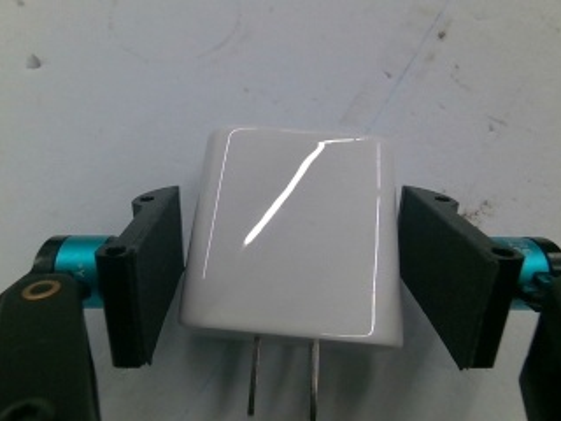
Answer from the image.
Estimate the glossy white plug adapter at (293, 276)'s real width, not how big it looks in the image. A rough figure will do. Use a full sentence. The real width of the glossy white plug adapter at (293, 276) is roughly 42 mm.
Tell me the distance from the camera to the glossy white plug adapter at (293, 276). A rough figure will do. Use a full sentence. The range from the camera to the glossy white plug adapter at (293, 276) is 74 mm.
